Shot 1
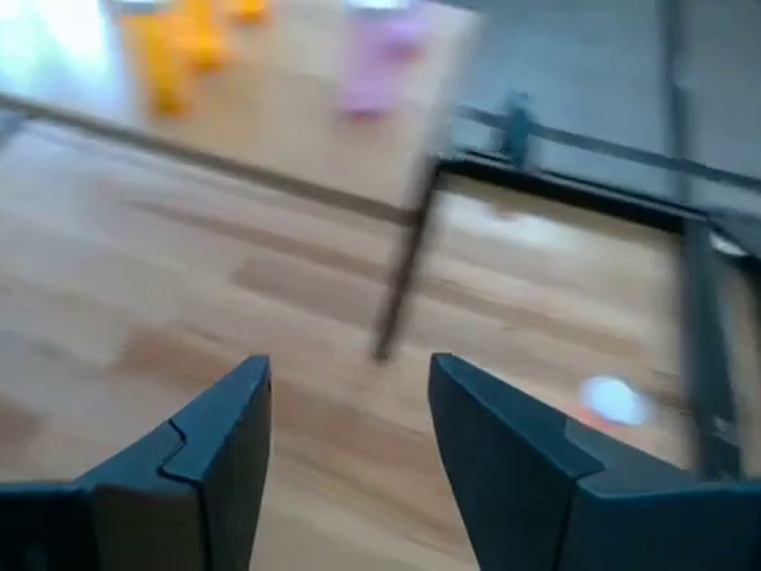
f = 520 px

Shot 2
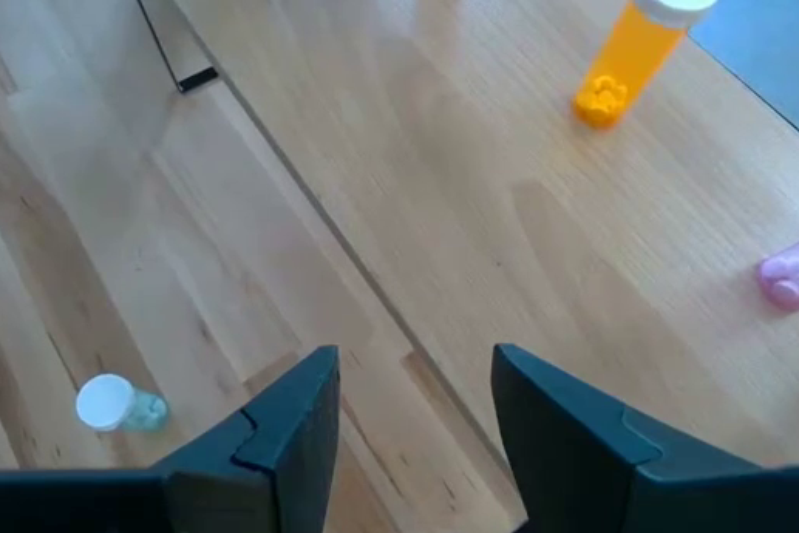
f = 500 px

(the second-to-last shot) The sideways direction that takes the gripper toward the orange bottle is left.
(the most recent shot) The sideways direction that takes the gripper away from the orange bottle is left.
